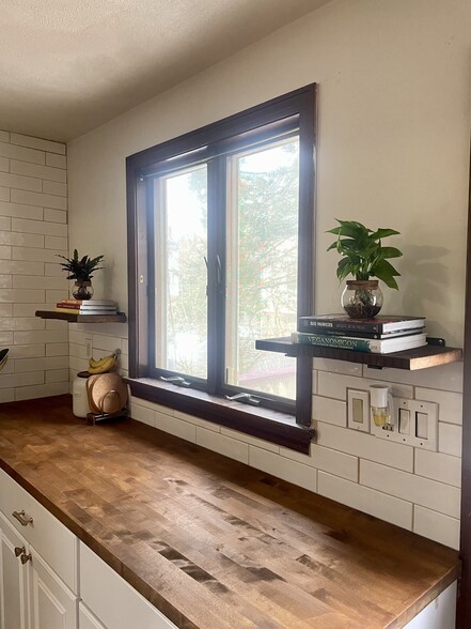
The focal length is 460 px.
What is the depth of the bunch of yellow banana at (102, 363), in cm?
213.7
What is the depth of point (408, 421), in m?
1.112
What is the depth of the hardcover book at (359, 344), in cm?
102.1
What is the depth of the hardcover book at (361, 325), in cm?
104.0
